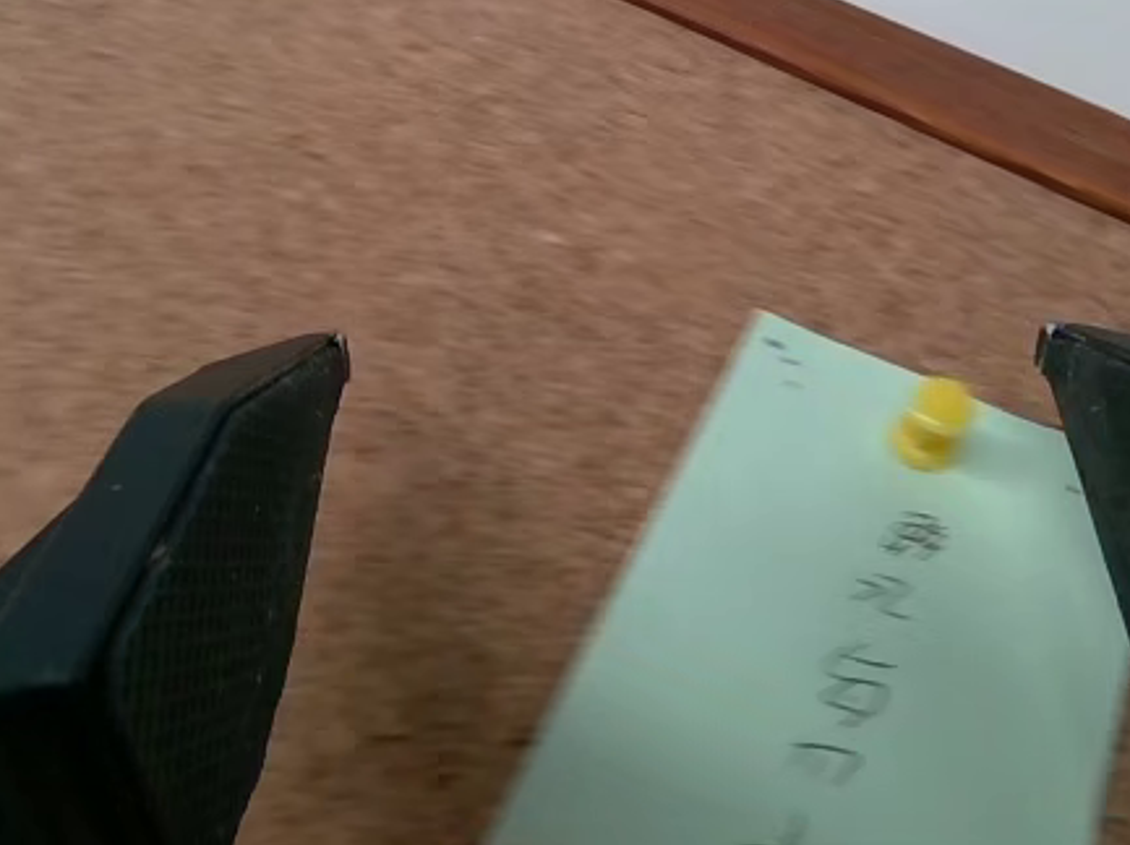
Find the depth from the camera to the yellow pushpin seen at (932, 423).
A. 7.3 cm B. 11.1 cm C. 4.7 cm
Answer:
B.
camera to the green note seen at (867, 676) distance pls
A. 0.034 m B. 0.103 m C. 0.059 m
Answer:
B.
